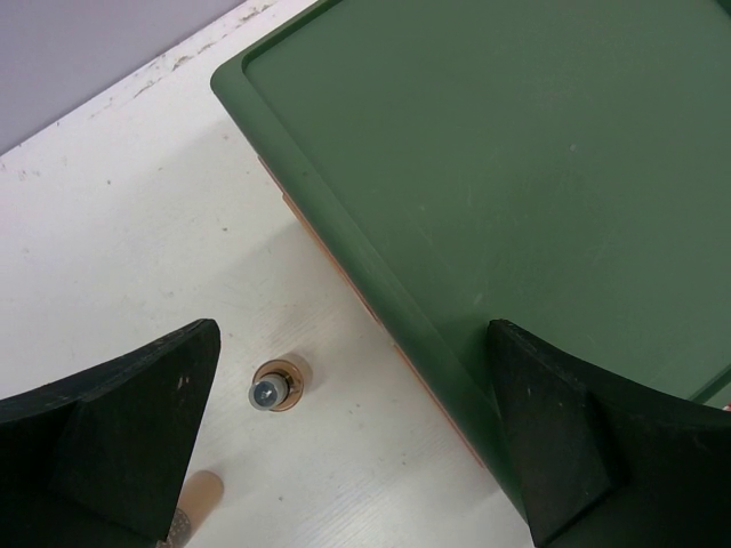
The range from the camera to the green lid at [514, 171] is 15.5 centimeters.
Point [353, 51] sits 15.8 centimeters from the camera.
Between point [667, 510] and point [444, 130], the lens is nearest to point [667, 510].
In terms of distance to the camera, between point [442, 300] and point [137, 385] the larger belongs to point [442, 300].
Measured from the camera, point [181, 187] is 37.5 centimeters away.
